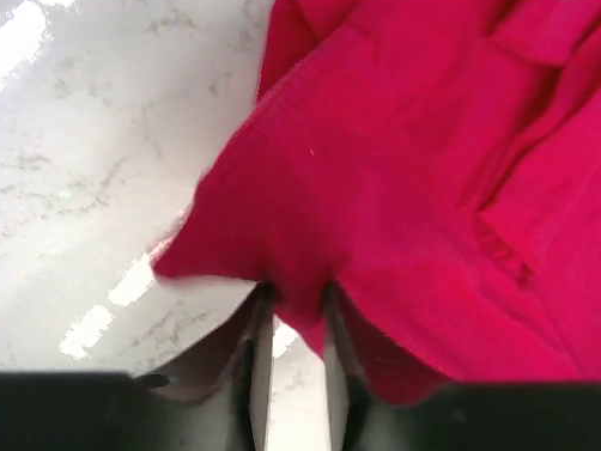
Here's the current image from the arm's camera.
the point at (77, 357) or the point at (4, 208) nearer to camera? the point at (4, 208)
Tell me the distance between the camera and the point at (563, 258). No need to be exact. 30 cm
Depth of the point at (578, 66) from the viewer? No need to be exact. 23 cm
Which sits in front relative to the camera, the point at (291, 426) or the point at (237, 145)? the point at (237, 145)
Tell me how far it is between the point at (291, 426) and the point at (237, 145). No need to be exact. 18 cm
